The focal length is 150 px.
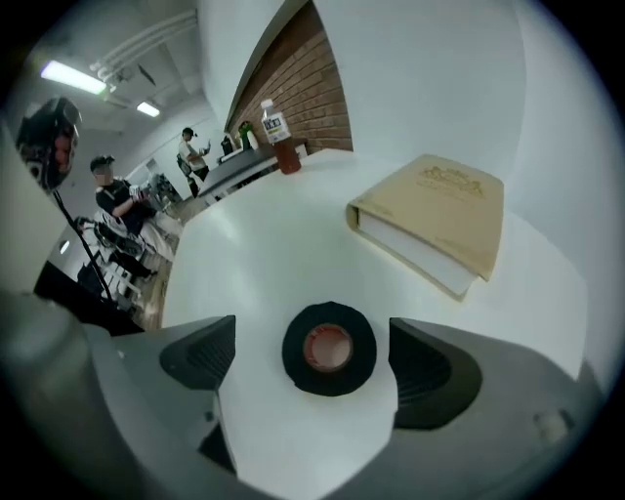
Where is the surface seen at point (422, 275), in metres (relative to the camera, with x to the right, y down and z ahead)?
(0.131, 0.032, 0.150)

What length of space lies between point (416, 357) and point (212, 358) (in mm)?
89

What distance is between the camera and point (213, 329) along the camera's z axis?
54mm

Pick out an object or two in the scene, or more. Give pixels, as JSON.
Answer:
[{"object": "bottle", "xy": [278, 130]}]

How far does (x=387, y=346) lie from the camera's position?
0.12 metres

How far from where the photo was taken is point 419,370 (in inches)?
1.70

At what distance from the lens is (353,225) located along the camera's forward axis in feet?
0.73

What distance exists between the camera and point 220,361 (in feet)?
0.18

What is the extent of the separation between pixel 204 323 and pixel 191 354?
0.02m

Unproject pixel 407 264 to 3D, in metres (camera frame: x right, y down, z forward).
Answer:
(0.119, 0.019, 0.165)

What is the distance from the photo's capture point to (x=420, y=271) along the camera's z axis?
15.4 cm

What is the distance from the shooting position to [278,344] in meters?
0.15

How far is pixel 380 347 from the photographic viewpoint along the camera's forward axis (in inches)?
4.63
